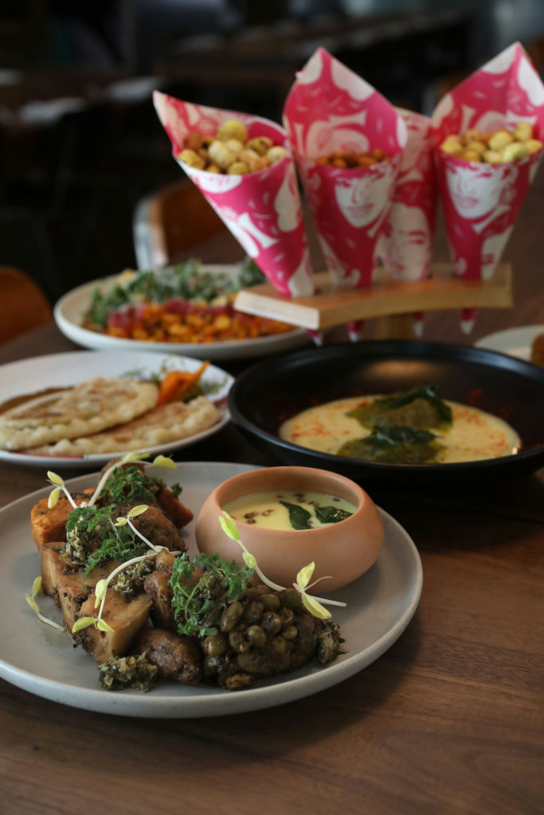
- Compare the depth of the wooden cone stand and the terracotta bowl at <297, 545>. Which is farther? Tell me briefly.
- The wooden cone stand is further away.
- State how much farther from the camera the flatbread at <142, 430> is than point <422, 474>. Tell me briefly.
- 16.0 cm more distance.
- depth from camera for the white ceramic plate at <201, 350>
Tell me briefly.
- Roughly 129.0 cm.
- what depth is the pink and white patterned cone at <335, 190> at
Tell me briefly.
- About 108.4 cm.
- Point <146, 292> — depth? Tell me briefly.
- The camera is 146.4 cm from point <146, 292>.
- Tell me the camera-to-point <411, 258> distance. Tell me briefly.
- It's 116.9 cm away.
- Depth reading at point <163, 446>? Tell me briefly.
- I'd say 107.8 cm.
